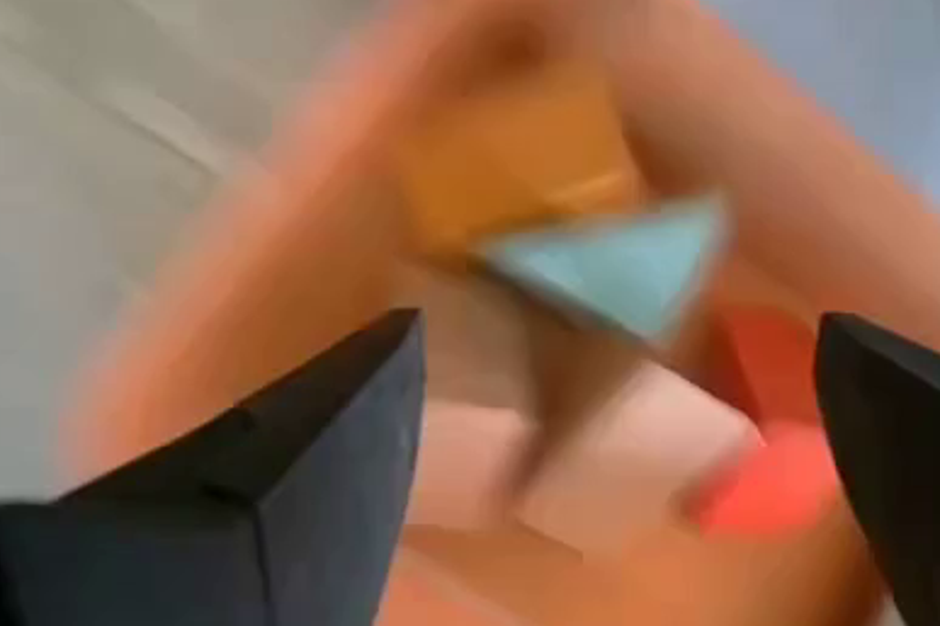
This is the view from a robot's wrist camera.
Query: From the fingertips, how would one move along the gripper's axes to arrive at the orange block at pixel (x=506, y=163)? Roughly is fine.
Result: 2 cm to the left; 1 cm up; 7 cm forward
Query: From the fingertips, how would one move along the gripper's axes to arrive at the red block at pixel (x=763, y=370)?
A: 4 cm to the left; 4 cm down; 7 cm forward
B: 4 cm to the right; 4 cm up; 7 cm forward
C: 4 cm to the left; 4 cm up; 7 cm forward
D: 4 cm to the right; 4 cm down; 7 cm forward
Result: D
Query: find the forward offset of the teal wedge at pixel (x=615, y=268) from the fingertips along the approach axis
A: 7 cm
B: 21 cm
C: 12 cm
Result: A
